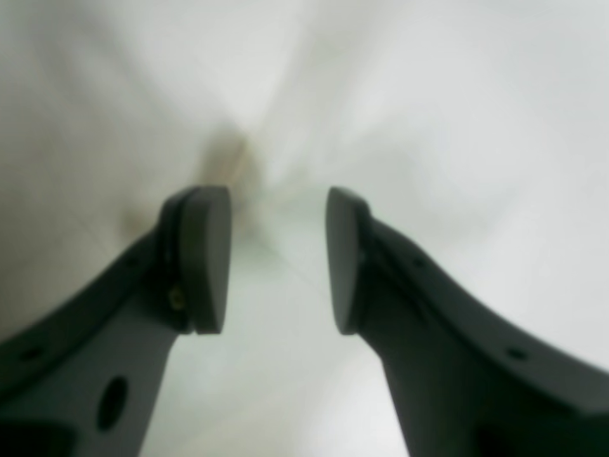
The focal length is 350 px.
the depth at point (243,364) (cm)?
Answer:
18.4 cm
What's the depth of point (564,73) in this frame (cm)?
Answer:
19.9 cm
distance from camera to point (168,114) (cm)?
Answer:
18.2 cm
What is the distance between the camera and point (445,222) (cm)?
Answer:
19.3 cm
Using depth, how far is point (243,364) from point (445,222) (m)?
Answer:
0.132 m
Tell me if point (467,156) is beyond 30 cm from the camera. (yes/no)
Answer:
No
